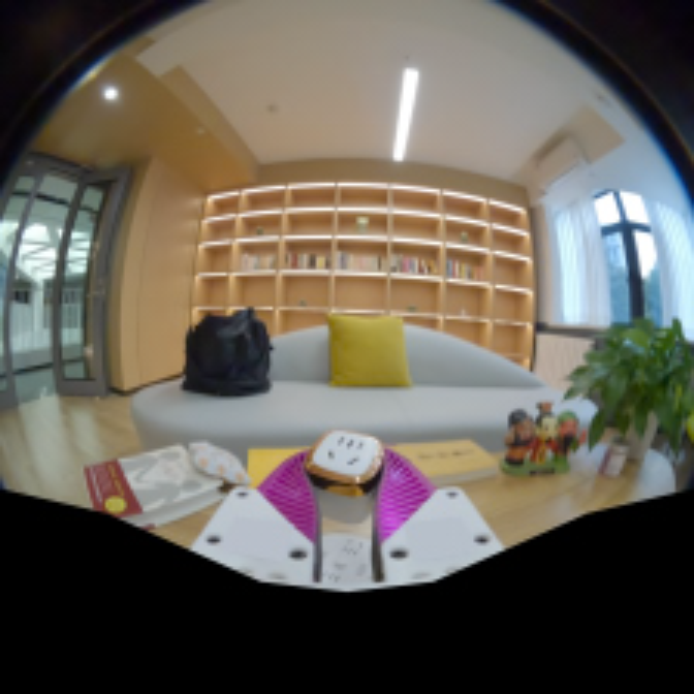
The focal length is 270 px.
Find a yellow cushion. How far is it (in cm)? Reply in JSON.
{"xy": [364, 351], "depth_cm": 128.7}
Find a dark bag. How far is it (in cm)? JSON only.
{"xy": [224, 354], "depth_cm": 92.2}
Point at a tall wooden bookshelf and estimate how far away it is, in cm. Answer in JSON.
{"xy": [456, 264], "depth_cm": 272.2}
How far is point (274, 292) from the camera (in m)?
2.827
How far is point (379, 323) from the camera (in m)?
1.349
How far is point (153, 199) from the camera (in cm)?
169.5
